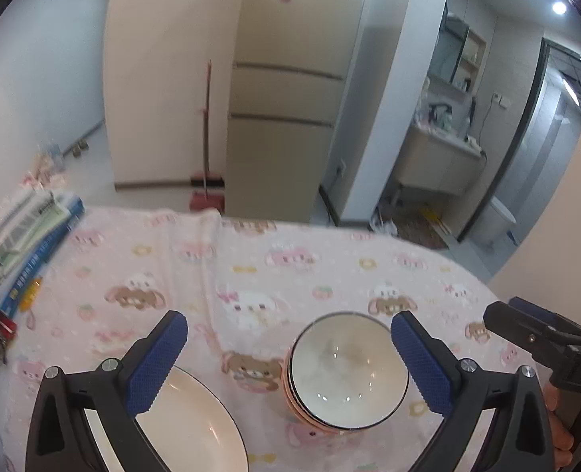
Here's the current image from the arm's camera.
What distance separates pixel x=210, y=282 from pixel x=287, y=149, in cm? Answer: Pixel x=210, y=282 and pixel x=287, y=149 sit about 96.8 cm from each other.
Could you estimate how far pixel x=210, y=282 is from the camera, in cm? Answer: Measured from the camera, pixel x=210, y=282 is 31.9 cm away.
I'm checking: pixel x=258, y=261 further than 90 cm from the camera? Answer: Nope.
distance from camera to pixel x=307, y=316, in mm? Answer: The camera sees pixel x=307, y=316 at a depth of 321 mm.
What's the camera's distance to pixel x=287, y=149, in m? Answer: Measured from the camera, pixel x=287, y=149 is 1.150 m away.
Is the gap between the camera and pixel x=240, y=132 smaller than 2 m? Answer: Yep.
